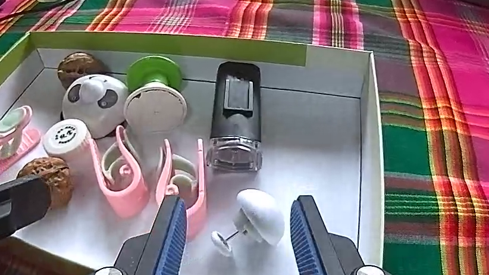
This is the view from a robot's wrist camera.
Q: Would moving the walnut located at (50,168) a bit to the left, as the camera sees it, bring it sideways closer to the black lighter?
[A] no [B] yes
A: [A] no
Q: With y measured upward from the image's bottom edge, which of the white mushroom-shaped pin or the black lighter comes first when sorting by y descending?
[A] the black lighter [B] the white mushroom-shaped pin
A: [A] the black lighter
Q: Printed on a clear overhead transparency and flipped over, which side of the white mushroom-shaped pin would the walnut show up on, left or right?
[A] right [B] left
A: [A] right
